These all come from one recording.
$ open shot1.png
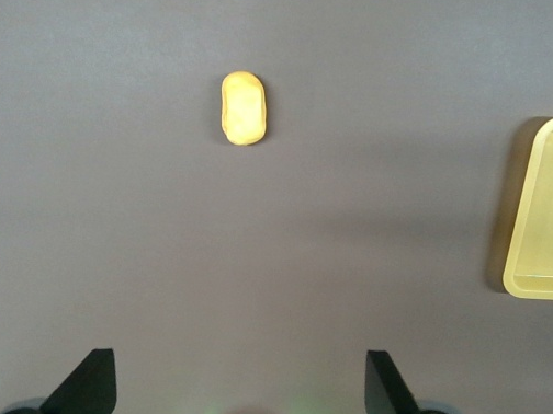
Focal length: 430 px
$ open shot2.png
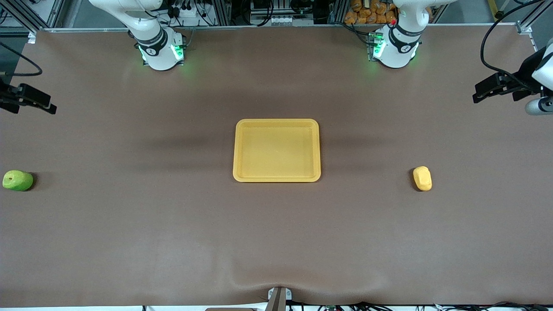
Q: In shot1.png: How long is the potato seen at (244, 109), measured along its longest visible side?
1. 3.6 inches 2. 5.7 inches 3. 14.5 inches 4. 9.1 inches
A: 1
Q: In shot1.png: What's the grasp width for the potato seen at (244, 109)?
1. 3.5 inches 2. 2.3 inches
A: 2
